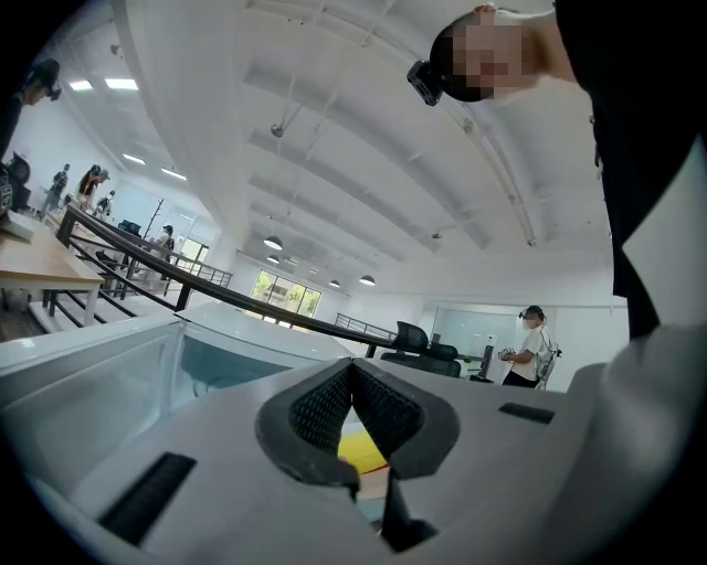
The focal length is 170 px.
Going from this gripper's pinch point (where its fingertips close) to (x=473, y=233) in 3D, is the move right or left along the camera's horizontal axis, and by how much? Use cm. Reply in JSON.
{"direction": "right", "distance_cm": 254.4}

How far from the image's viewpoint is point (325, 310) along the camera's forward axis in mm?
5313

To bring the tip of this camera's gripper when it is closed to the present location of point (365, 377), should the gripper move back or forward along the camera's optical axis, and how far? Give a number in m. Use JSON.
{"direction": "back", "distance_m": 0.022}

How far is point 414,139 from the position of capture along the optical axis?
6.057 feet

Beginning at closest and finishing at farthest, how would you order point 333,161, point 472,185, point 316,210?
point 472,185 < point 333,161 < point 316,210

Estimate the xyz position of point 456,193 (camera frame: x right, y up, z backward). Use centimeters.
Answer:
(177.6, 148.9, -238.0)

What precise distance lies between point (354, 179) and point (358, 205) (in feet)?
2.061

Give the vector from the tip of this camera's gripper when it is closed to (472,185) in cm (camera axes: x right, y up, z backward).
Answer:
(190.8, 157.7, -200.8)

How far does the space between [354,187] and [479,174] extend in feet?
6.968

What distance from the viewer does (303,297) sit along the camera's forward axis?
523.5cm

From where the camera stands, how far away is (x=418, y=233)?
3476 millimetres

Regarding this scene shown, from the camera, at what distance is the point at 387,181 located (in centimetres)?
263.9

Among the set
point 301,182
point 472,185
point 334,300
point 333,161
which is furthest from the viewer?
point 334,300

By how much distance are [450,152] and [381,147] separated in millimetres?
1009

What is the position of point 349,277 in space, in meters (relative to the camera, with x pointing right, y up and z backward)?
(-0.094, 0.121, -5.897)

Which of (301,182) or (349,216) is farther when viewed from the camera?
(349,216)

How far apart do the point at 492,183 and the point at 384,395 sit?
294.1 centimetres

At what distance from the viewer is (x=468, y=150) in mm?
1491

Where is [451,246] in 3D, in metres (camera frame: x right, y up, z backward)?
(2.357, 0.820, -3.599)

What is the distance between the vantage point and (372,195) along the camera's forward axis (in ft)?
9.925

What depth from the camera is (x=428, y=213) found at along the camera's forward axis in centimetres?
298.5

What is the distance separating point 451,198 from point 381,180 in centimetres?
127.1

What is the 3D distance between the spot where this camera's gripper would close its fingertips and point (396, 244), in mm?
4349

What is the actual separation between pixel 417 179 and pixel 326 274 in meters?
4.032

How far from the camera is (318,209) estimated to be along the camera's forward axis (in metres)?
3.771

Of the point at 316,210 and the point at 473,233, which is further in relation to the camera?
the point at 316,210

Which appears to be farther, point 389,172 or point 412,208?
point 412,208
